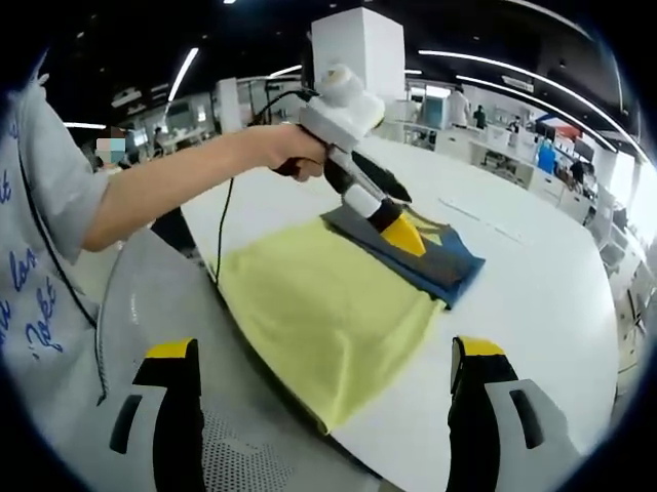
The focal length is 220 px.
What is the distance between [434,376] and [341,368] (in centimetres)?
11.6

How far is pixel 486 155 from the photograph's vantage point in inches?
131.75

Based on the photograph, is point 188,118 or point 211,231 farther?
point 188,118

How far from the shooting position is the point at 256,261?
1.235 feet

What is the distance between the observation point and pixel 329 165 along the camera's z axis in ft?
0.613

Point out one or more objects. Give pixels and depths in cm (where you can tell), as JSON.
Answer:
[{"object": "yellow template", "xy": [317, 308], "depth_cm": 29.7}, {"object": "table", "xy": [544, 308]}, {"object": "folded garment", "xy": [421, 256]}]

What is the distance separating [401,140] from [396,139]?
14.1 cm

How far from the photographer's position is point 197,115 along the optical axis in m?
4.389

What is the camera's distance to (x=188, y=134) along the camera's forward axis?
4.386m

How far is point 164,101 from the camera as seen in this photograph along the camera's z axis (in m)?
3.573

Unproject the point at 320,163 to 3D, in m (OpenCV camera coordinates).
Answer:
(-0.004, -0.082, 0.200)

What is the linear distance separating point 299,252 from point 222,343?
208 mm

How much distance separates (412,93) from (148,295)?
20.569 ft

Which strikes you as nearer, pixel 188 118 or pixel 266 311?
pixel 266 311

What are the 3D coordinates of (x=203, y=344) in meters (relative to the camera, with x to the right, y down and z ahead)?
(-0.172, 0.138, 0.252)

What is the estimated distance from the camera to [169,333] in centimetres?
25.7

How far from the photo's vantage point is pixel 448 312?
276 mm

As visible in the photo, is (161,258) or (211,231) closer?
(161,258)
